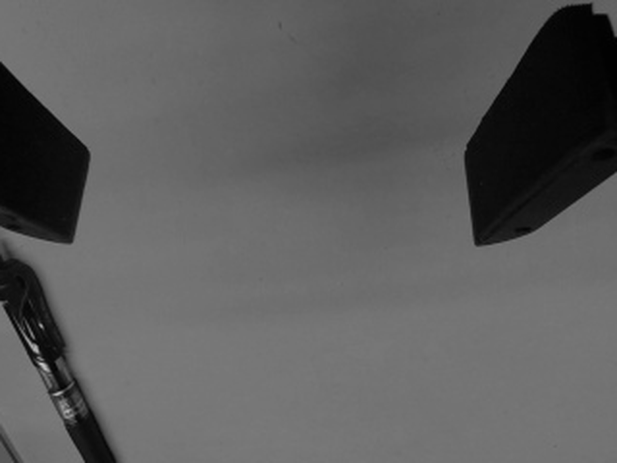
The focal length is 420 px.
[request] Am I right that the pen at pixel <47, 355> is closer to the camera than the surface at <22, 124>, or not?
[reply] no
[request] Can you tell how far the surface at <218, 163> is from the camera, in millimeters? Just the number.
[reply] 156
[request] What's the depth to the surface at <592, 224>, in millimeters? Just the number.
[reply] 146
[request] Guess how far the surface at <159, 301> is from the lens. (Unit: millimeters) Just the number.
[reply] 181
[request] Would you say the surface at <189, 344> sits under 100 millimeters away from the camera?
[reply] no
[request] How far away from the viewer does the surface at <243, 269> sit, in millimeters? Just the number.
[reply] 170
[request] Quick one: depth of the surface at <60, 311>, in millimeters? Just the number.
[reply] 190
